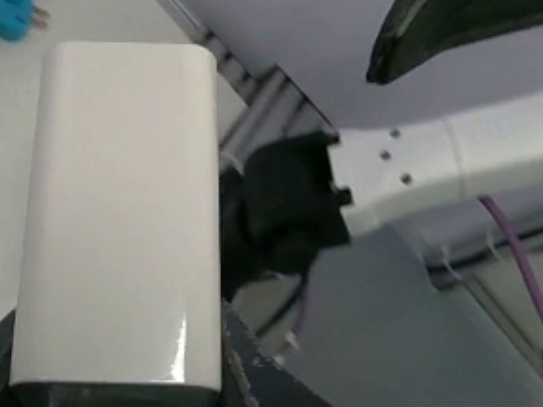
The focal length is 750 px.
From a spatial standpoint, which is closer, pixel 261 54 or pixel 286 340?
pixel 286 340

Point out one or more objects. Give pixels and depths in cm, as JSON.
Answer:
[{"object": "white plug", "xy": [121, 221], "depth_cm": 10.4}]

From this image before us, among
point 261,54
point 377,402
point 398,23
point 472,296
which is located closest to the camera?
point 398,23

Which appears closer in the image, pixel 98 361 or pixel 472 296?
pixel 98 361

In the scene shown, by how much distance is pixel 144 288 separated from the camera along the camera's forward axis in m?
0.099

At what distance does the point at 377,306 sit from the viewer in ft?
2.630

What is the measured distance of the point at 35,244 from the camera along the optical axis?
10.1 centimetres

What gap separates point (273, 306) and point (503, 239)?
1.100 ft

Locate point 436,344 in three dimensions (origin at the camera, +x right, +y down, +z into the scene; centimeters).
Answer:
(17.8, 15.5, 85.5)

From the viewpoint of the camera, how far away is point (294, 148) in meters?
0.540

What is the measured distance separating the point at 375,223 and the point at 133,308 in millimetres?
446

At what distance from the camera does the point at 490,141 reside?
510 mm

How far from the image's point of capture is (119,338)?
0.315ft

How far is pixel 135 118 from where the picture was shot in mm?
112

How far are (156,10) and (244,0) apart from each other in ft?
0.354

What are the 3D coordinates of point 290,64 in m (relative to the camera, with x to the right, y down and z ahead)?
(0.019, -0.151, 0.833)

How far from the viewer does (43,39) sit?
1.990ft

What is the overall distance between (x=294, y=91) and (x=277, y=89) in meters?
0.030
